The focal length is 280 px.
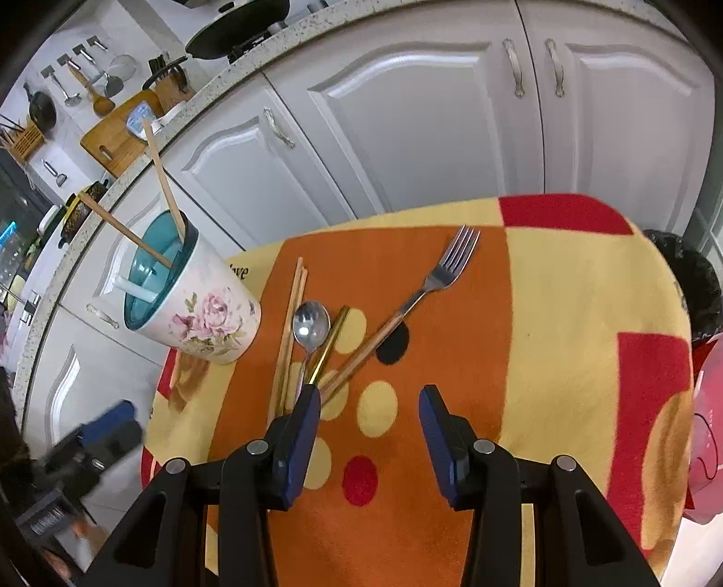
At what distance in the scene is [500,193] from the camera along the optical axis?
520 mm

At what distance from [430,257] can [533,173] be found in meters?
0.40

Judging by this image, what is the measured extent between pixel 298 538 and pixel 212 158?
754mm

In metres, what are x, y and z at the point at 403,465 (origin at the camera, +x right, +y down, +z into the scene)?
(0.027, 0.110, 0.157)

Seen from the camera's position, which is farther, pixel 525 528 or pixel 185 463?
pixel 525 528

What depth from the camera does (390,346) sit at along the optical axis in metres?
0.21

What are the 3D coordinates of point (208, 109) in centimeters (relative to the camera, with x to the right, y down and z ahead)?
(-32.6, -40.8, 45.1)

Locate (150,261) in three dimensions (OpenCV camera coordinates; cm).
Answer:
(-24.0, -4.2, 25.8)

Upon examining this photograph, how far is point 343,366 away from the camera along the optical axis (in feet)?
0.71

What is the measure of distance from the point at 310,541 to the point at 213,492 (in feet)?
0.49

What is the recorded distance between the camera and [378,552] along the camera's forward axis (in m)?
0.13

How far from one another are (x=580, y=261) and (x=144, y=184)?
0.91m

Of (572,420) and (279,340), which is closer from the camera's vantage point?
(572,420)

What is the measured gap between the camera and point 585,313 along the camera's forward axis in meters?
0.16

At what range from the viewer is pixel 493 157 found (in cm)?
45.3

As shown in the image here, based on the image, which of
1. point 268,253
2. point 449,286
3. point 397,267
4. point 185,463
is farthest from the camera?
point 268,253

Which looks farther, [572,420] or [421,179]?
[421,179]

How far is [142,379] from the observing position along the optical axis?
0.56 metres

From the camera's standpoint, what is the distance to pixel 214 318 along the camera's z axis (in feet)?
0.77

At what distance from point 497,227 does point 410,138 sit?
0.34 metres

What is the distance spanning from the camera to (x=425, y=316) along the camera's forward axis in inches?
8.39

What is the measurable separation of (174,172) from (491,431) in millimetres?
896

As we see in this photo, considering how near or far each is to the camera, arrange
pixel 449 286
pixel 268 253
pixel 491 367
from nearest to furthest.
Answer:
1. pixel 491 367
2. pixel 449 286
3. pixel 268 253
